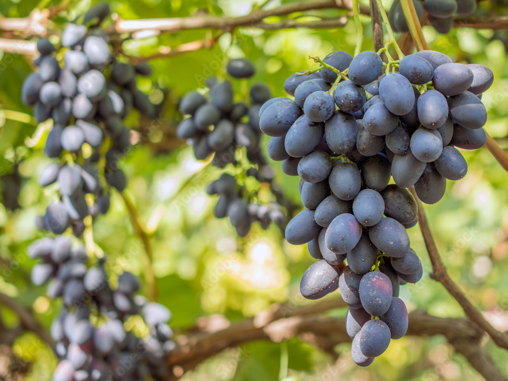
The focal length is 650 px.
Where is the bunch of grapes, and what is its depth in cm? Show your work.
Location: (361, 169)
Edges: (356, 363), (404, 58)
Size in the image = √((404 - 356)² + (363 - 58)²) = 309 px
Physical size ≈ 19.6 cm
Depth = focal length · physical size / size in the image = 650 · 19.6 / 309 = 41.2 cm
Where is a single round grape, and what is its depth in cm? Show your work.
Location: (375, 293)
Edges: (374, 272), (377, 316)
Size in the image = √((377 - 374)² + (316 - 272)²) = 44 px
Physical size ≈ 2.7 cm
Depth = focal length · physical size / size in the image = 650 · 2.7 / 44 = 39.9 cm
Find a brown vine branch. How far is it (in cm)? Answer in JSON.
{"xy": [464, 301], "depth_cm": 53.8}
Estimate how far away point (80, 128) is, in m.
0.653
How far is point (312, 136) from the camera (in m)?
0.415
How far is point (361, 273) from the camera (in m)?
0.418
